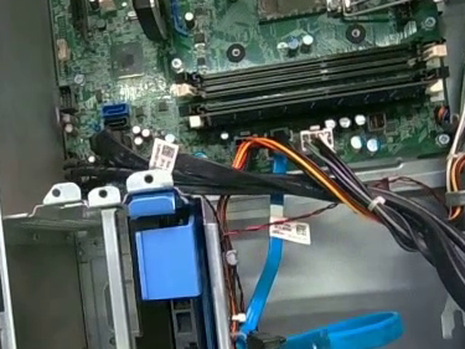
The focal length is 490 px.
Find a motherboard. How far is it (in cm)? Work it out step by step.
Pixel: (202, 46)
Endpoints: (56, 52), (445, 52)
Apparent span = 445 - 56 = 389 px
True span: about 24.3 cm
Distance = focal length * true span / apparent span = 490 * 24.3 / 389 = 30.6 cm
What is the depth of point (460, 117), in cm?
29.4
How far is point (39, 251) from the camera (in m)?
0.28
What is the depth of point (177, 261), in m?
0.18
